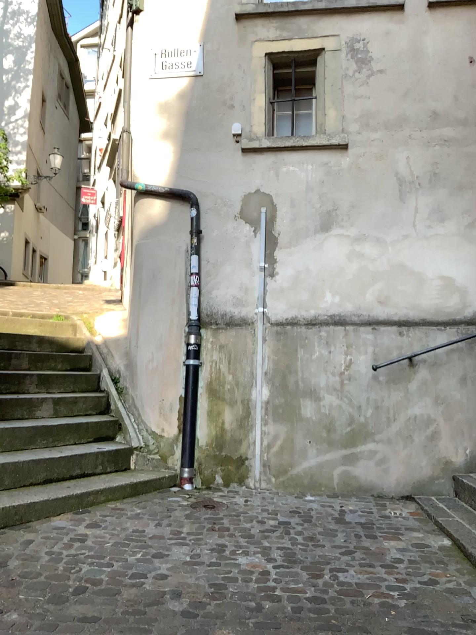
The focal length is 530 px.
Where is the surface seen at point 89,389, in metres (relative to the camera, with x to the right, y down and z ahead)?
(-1.36, 0.67, 4.85)

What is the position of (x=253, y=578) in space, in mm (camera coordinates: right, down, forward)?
(65, 1229, 2498)

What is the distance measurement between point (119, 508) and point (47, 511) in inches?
17.3

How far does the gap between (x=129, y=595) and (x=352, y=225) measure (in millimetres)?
3250

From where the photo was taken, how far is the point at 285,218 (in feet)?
14.9

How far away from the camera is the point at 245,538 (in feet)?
9.80

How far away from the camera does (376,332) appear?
13.9 feet

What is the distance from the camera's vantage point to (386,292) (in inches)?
170

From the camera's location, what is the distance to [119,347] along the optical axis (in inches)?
192

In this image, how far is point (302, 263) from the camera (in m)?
4.46

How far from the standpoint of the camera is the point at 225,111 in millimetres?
4711

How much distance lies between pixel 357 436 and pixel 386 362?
624mm

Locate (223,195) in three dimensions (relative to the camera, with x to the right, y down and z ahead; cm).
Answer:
(-14, -104, 464)

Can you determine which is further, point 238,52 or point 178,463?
point 238,52

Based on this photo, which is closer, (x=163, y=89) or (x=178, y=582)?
(x=178, y=582)

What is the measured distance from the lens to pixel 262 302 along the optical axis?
4422 mm

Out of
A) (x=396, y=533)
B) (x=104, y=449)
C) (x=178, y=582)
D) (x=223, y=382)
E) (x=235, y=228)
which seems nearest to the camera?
(x=178, y=582)

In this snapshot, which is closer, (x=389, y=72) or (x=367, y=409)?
(x=367, y=409)

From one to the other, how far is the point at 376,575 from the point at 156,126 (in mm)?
4002

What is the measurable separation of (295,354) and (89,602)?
247cm

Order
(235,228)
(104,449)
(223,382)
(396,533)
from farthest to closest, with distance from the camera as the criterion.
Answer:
(235,228), (223,382), (104,449), (396,533)

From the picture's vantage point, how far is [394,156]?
4.50 m

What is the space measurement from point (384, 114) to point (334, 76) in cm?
55
